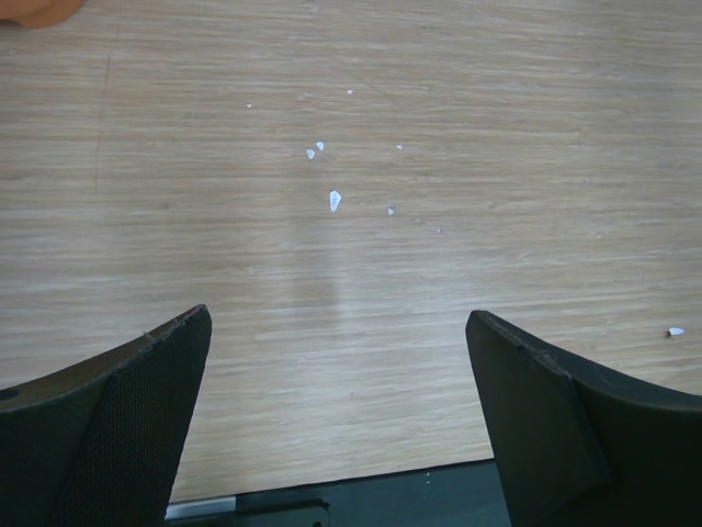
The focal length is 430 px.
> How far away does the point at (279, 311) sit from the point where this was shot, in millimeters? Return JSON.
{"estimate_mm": 333}
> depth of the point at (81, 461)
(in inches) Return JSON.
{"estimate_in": 3.0}
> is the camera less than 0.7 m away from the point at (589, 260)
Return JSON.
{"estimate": true}
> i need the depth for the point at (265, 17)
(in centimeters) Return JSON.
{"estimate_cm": 33.6}
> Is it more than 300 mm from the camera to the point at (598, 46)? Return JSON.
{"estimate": true}
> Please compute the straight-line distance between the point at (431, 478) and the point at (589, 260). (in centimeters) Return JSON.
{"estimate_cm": 23.6}
